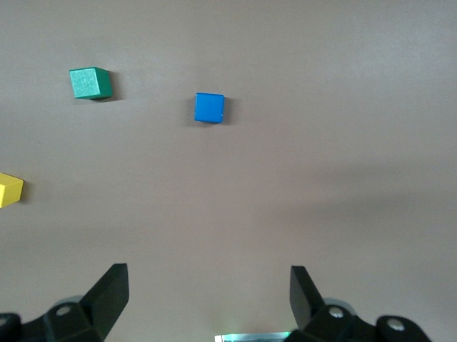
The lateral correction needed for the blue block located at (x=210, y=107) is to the left.
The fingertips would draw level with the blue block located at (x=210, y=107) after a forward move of 34.2 cm.
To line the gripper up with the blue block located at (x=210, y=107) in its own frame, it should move 2.1 cm left and 13.4 cm up.
